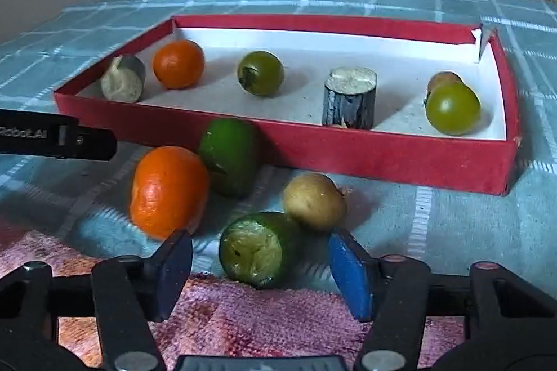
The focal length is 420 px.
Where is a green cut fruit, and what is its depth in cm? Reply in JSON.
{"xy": [231, 145], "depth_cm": 21.3}
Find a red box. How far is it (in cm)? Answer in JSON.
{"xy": [400, 150], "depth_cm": 20.6}
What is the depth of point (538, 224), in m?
0.178
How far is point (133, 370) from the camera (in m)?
0.054
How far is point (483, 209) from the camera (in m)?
0.195
